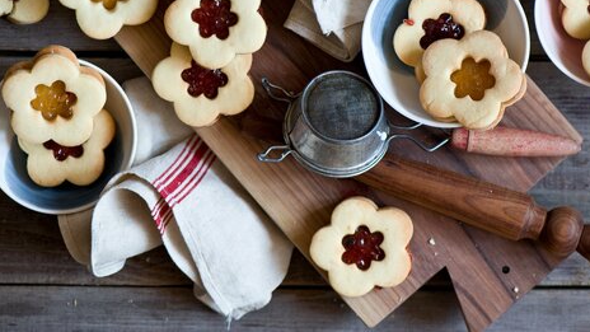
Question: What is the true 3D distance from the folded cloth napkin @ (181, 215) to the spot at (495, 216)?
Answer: 19.5 cm.

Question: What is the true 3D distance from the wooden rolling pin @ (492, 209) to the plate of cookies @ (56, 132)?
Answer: 26.9 cm.

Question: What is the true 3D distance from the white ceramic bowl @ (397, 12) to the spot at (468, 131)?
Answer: 8.6 cm.

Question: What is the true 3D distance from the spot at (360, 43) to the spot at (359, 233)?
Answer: 11.7 cm.

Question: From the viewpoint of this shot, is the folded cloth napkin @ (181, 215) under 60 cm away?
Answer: No.

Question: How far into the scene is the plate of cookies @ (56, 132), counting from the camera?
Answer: 86.9 cm.

